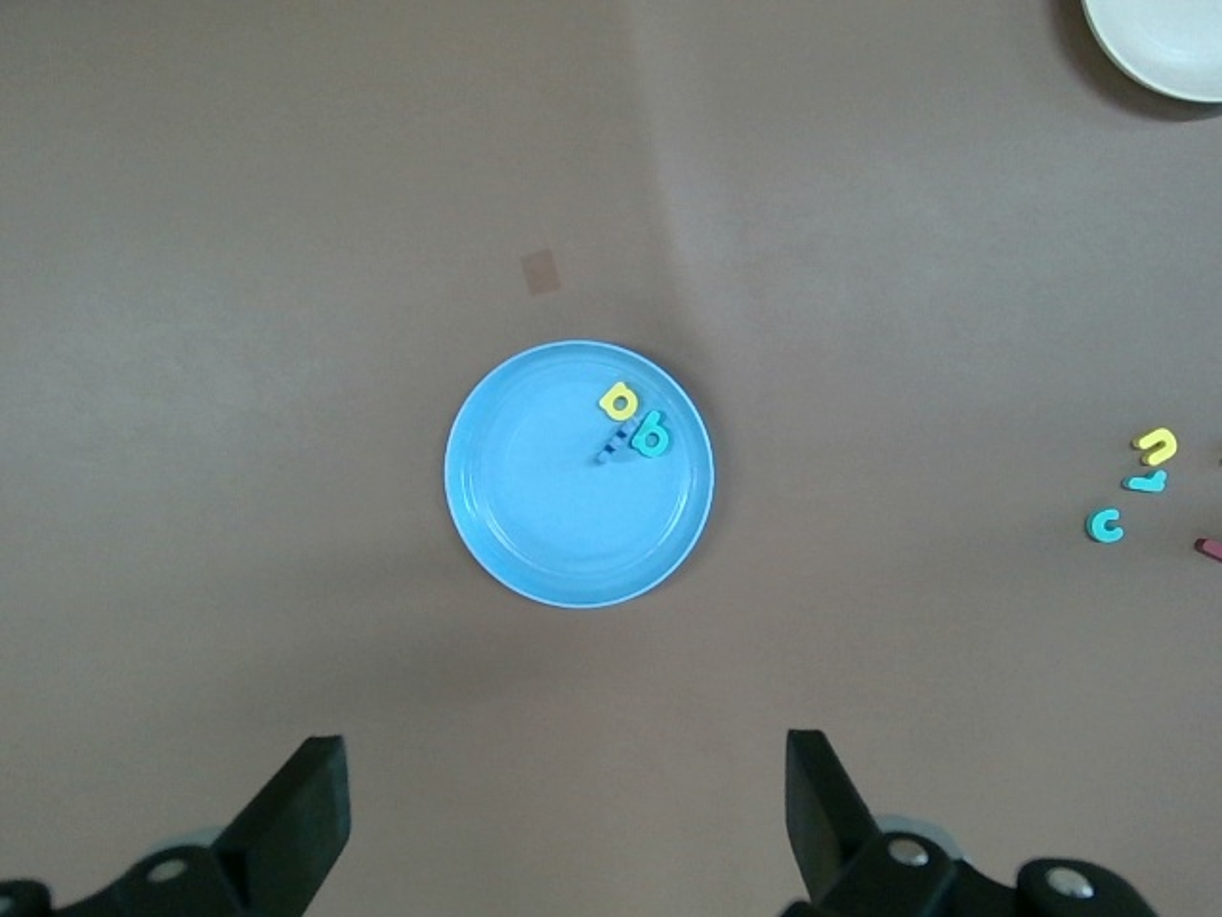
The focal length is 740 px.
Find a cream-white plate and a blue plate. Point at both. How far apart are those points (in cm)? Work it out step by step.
Cream-white plate: at (1163, 50), depth: about 51.3 cm
Blue plate: at (554, 526), depth: about 56.7 cm
Offset in the image plane: about 54.4 cm
Depth offset = 56.7 - 51.3 = 5.4 cm
Distance = sqrt(offset in the image plane^2 + depth offset^2) = sqrt(54.4^2 + 5.4^2) = 54.7 cm
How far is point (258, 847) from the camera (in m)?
0.114
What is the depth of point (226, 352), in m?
0.567
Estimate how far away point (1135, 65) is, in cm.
50.8
